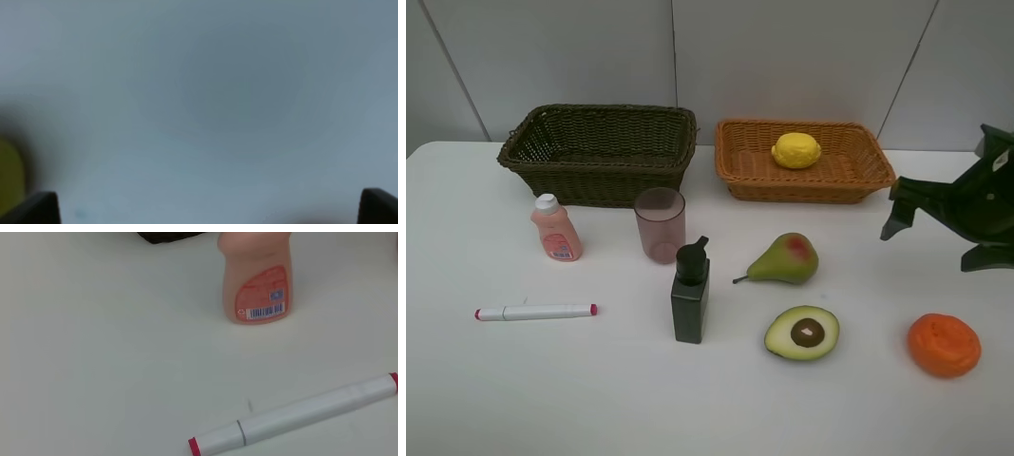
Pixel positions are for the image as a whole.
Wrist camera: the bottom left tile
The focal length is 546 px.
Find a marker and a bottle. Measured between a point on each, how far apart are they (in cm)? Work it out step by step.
Marker: pixel (296, 414), depth ≈ 38.3 cm
Bottle: pixel (257, 273), depth ≈ 40.1 cm
Gap across the image ≈ 10.4 cm
Depth gap = 40.1 - 38.3 = 1.8 cm
Straight-line distance = √(gap across the image² + depth gap²) = √(10.4² + 1.8²) = 10.6 cm
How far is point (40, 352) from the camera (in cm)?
45.1
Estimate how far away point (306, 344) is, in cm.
43.0
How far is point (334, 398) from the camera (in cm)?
38.7
